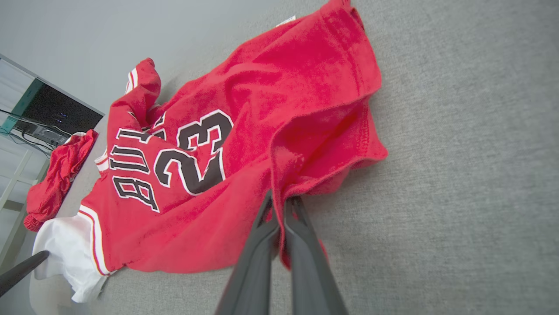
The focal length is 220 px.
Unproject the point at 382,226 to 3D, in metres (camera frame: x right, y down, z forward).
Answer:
(0.058, 0.029, 0.121)

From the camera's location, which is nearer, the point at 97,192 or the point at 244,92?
the point at 244,92

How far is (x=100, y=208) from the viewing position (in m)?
0.267

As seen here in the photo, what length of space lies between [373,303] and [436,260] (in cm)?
3.9

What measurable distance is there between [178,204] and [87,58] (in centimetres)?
86.7

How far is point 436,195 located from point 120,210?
285 mm

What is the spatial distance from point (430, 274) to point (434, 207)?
0.034 m

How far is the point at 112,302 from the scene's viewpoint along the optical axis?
223mm

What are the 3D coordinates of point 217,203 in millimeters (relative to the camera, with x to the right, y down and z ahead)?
(-47, 22, 163)

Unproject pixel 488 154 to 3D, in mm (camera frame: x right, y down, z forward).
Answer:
(108, -10, 107)

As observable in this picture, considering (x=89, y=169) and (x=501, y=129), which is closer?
(x=501, y=129)

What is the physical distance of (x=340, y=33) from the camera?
0.151 m

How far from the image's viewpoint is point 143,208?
0.719 ft

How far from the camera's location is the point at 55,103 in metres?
1.443

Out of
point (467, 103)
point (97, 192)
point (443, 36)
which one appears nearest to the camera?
point (467, 103)

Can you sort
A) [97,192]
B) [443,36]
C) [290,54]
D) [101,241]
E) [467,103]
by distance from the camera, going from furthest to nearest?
1. [97,192]
2. [101,241]
3. [290,54]
4. [443,36]
5. [467,103]

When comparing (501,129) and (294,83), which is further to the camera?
(294,83)

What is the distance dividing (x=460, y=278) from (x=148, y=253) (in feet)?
0.758

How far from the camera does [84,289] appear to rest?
0.758ft

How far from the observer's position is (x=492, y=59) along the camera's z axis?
0.395 feet

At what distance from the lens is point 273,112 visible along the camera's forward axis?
0.175 metres

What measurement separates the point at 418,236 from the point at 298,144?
0.273 feet

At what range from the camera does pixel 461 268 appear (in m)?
0.100
